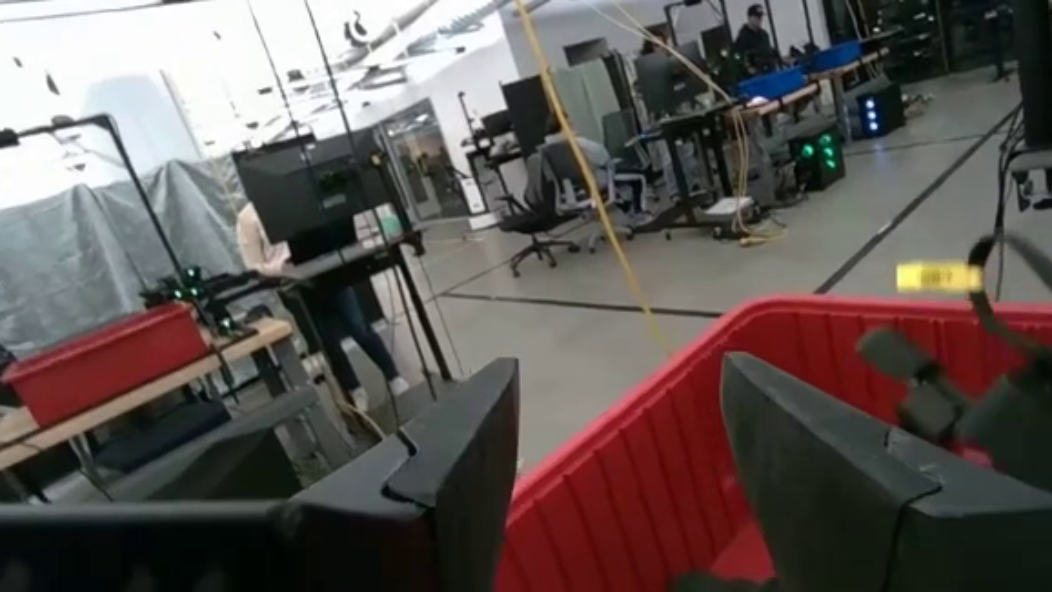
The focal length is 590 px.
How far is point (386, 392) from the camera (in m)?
3.267
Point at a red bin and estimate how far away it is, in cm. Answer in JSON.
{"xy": [142, 347], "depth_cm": 207.4}
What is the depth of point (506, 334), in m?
3.806
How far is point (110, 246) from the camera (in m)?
3.693
